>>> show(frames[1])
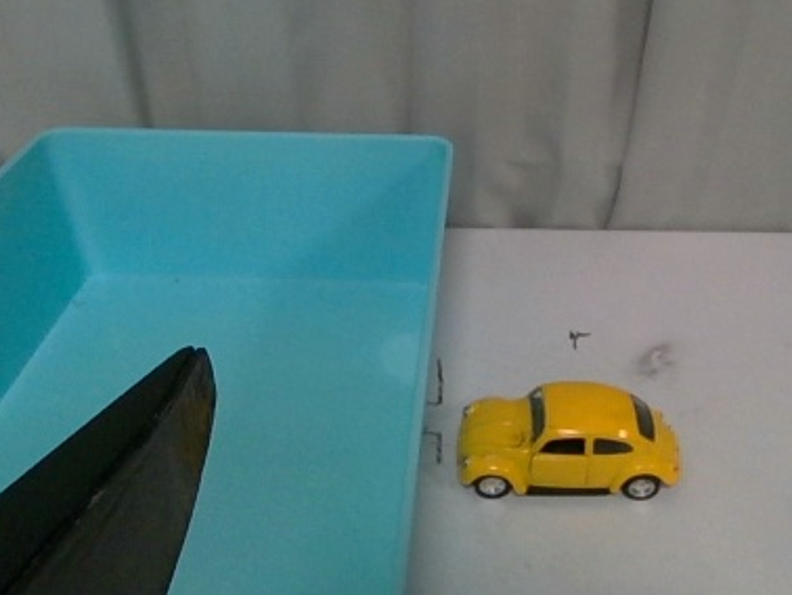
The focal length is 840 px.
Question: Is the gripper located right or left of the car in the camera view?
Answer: left

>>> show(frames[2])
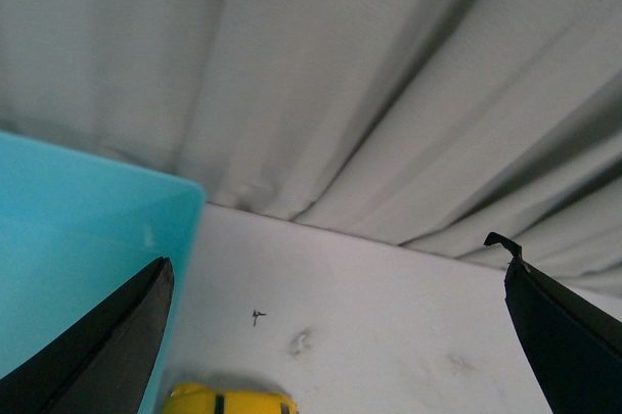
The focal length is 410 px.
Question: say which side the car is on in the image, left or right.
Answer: left

